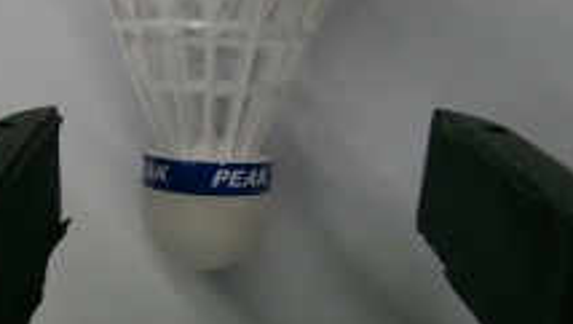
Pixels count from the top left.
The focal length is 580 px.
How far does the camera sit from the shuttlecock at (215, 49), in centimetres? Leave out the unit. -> 9.9
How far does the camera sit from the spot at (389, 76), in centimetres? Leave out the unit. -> 13.2
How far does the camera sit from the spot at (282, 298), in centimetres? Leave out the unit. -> 12.5
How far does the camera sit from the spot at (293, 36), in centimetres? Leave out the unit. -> 10.5
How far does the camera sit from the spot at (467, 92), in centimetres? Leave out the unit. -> 13.2
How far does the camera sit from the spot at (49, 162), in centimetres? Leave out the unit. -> 8.6
